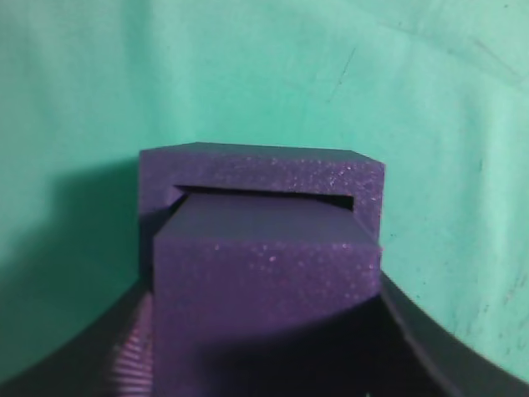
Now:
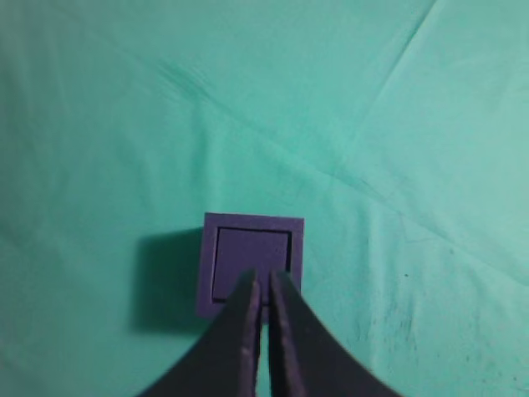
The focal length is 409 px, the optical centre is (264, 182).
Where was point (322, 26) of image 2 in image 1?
out of view
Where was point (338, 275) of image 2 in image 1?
[421, 230]
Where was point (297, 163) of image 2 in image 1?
[338, 12]
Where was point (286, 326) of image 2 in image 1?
on the gripper
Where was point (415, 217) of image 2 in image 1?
out of view
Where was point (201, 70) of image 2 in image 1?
out of view
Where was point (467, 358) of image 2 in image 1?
out of view
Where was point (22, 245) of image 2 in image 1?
out of view
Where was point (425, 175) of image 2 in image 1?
out of view
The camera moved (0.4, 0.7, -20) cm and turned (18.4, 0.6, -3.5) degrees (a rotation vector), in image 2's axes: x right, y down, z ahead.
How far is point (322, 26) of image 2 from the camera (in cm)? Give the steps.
In image 1: out of view, so can't triangulate
Estimated depth ~ 44.7 cm
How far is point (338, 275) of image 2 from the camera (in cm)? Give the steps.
In image 1: (421, 230)
Lens distortion: small
Without the rotation = (421, 230) rotated by (-18.4, -0.6, 3.5) degrees = (424, 384)
Disparity in y = 384 - 275 = 109 px
Pixels from centre = 384 - 182 = 202 px
Depth = (focal length * move down - pixels from centre * move ahead) / disparity = (409 * 0.7 - 202 * (-20)) / 109 = (286.3 - (-4040)) / 109 = 4326.3 / 109 = 39.7 cm
